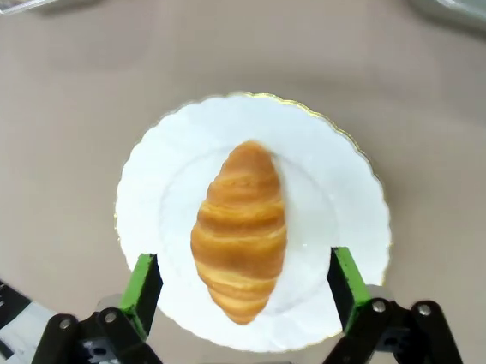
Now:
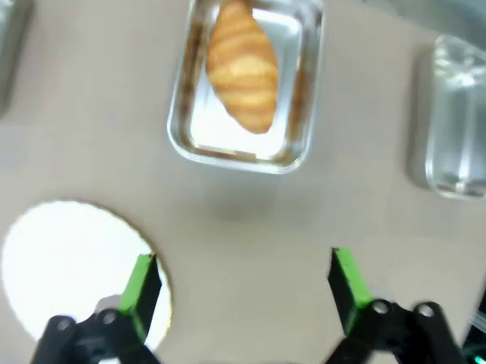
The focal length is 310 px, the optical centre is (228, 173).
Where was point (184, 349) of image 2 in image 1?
hidden
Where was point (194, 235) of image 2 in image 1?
[430, 139]
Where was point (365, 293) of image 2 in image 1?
on the gripper
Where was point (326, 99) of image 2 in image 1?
out of view
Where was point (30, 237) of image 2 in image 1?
[160, 158]
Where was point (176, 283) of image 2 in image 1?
[396, 217]
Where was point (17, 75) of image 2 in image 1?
out of view
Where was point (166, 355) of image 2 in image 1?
hidden
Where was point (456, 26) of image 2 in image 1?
out of view
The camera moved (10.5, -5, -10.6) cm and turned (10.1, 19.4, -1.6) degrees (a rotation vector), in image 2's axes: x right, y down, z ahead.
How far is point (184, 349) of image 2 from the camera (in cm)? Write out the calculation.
In image 1: hidden, so can't triangulate
Depth by eye ≈ 32.9 cm
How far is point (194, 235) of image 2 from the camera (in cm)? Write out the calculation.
In image 1: (430, 139)
Lens distortion: too large to triangulate
Depth by eye ≈ 32.0 cm
